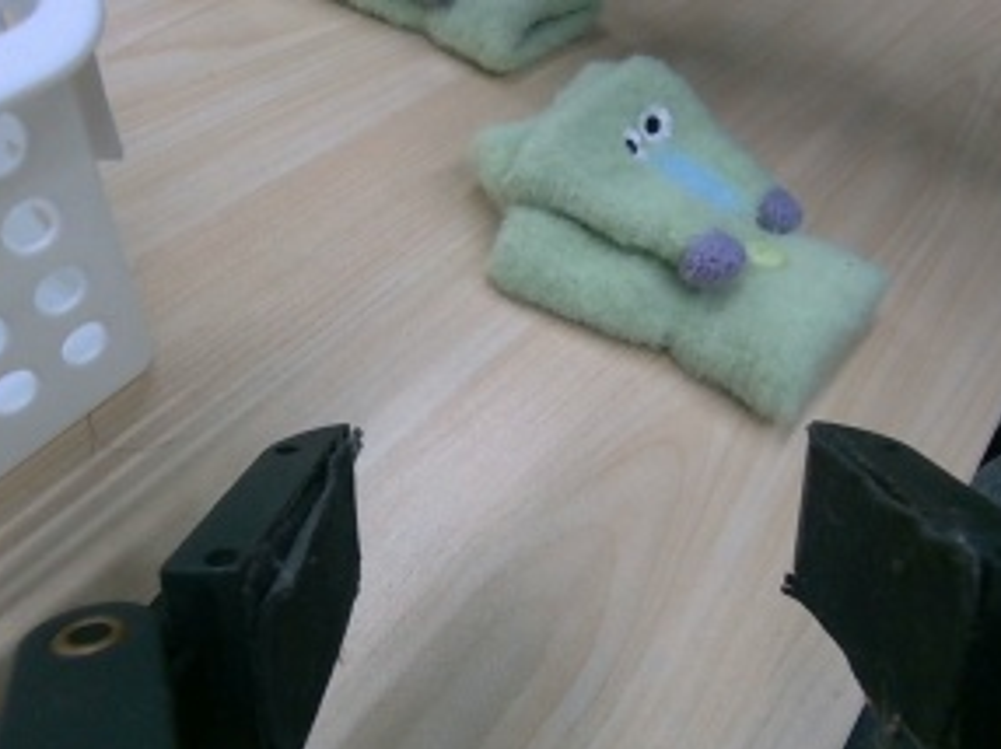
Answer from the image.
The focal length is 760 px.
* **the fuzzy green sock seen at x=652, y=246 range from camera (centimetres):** 19
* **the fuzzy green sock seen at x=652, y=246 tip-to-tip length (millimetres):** 100
